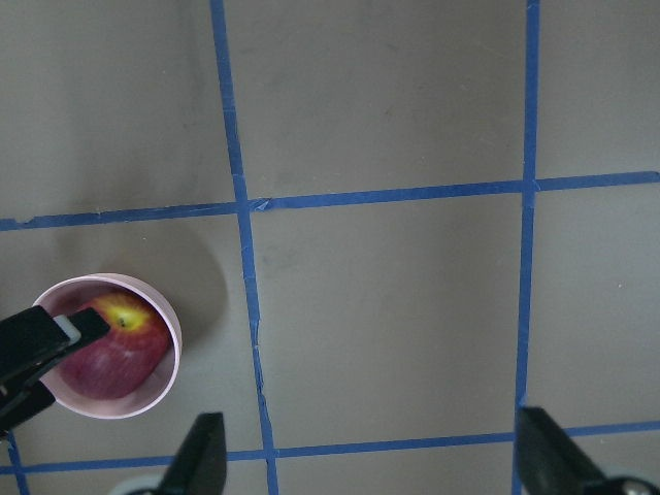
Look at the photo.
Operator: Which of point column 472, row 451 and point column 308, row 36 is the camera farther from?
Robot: point column 472, row 451
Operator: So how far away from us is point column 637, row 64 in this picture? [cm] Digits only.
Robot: 36.7
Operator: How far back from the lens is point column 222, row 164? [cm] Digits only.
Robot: 38.3
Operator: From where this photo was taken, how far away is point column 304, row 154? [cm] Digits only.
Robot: 38.2
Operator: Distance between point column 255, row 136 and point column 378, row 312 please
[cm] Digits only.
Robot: 18.1
